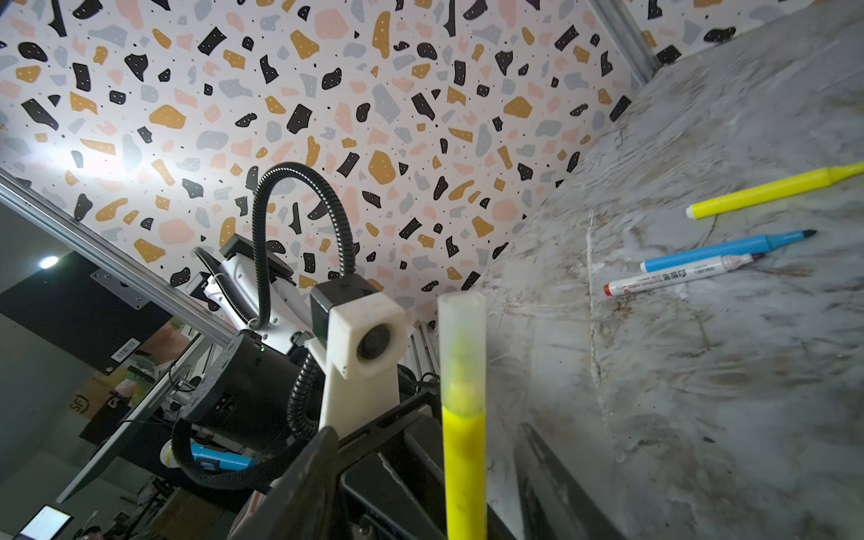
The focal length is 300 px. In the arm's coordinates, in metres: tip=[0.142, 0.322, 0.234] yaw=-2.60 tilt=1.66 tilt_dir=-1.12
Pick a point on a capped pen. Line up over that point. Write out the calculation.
Capped pen: at (462, 467)
Spot straight below the gripper: below the picture
Gap right in the picture ≈ -0.001 m
Gap up in the picture ≈ 0.003 m
Picture right, in the arm's axes = (cos(yaw), sin(yaw)) = (cos(-2.60), sin(-2.60)) = (-0.857, -0.516)
Picture up, in the arm's axes = (-sin(yaw), cos(yaw)) = (0.516, -0.857)
Move = gap right × picture right + gap up × picture up = -0.001 × (-0.857, -0.516) + 0.003 × (0.516, -0.857) = (0.002, -0.002) m
Goal = tip + move = (0.142, 0.322) + (0.002, -0.002) = (0.144, 0.320) m
Length of the move = √(0.002² + (-0.002)²) = 0.003 m
Lined up to begin with (within 0.02 m)? 0.003 < 0.02, so yes
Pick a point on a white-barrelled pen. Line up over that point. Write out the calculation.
White-barrelled pen: at (677, 277)
Spot straight below the gripper: below the picture
Gap right in the picture ≈ 0.156 m
Gap up in the picture ≈ 0.201 m
Picture right, in the arm's axes = (cos(yaw), sin(yaw)) = (cos(-2.60), sin(-2.60)) = (-0.857, -0.516)
Picture up, in the arm's axes = (-sin(yaw), cos(yaw)) = (0.516, -0.857)
Move = gap right × picture right + gap up × picture up = 0.156 × (-0.857, -0.516) + 0.201 × (0.516, -0.857) = (-0.030, -0.253) m
Goal = tip + move = (0.142, 0.322) + (-0.030, -0.253) = (0.112, 0.069) m
Length of the move = √((-0.030)² + (-0.253)²) = 0.255 m
Lined up to begin with (within 0.02 m)? 0.255 ≥ 0.02, so no
